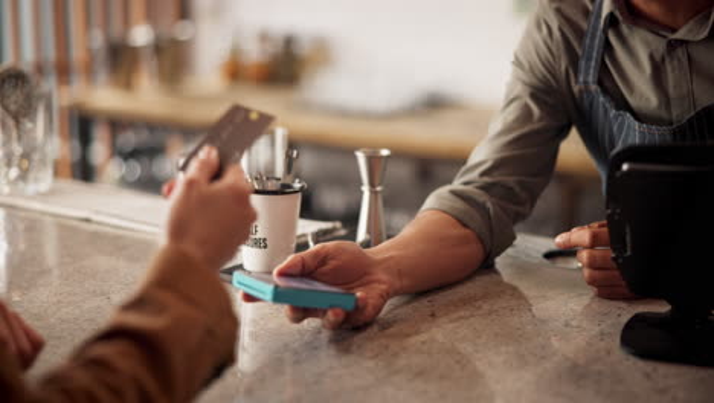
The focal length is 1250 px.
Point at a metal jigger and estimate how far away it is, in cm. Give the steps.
Location: (371, 196)
Edge pixels: (371, 245), (373, 148)
Apparent size = sqrt((373 - 371)^2 + (245 - 148)^2) = 97 px
True size: about 10.0 cm
Depth = focal length * true size / apparent size = 1250 * 10.0 / 97 = 128.9 cm
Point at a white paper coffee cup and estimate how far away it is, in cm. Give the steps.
Location: (272, 228)
Edge pixels: (257, 270), (289, 183)
Apparent size = sqrt((289 - 257)^2 + (270 - 183)^2) = 93 px
True size: about 8.9 cm
Depth = focal length * true size / apparent size = 1250 * 8.9 / 93 = 119.6 cm
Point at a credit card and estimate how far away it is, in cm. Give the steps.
Location: (232, 135)
Edge pixels: (180, 170), (266, 113)
Apparent size = sqrt((266 - 180)^2 + (170 - 113)^2) = 103 px
True size: about 8.3 cm
Depth = focal length * true size / apparent size = 1250 * 8.3 / 103 = 100.7 cm
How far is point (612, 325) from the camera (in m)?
1.108
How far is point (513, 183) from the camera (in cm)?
133.2
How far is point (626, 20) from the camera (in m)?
1.302
